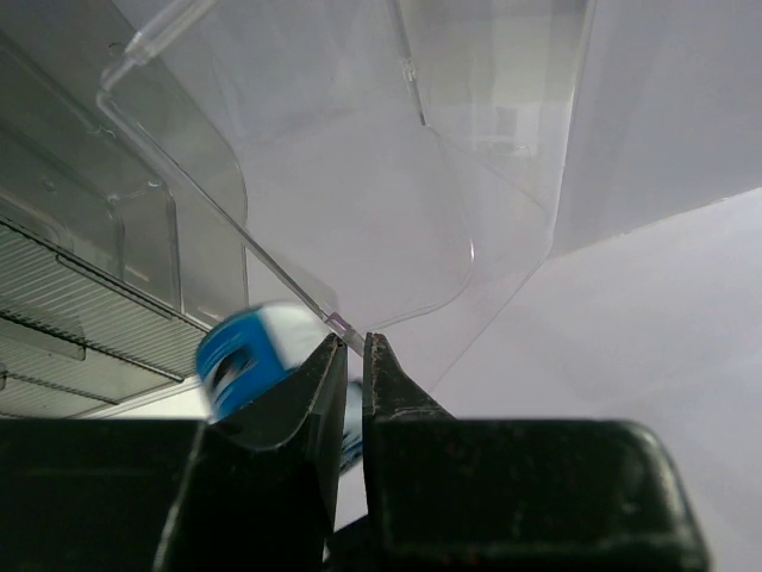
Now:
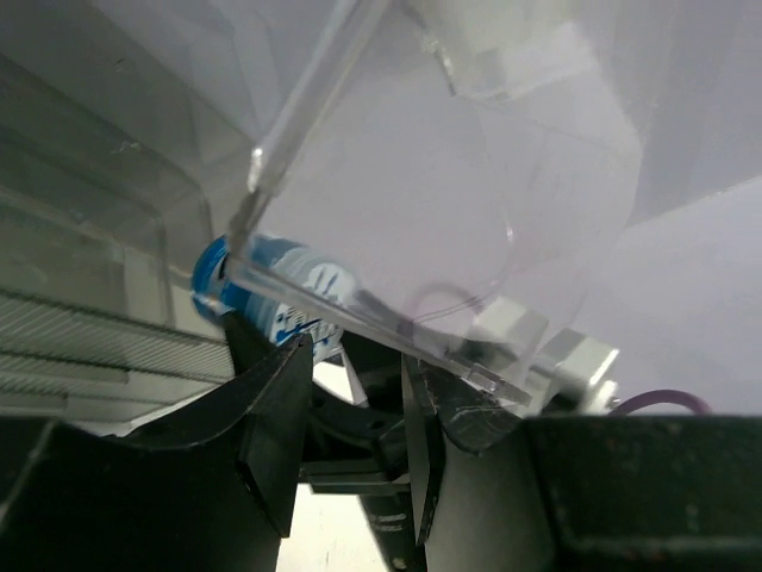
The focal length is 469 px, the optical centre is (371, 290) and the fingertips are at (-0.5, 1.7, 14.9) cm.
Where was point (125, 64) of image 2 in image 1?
[116, 49]
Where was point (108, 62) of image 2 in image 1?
[99, 44]
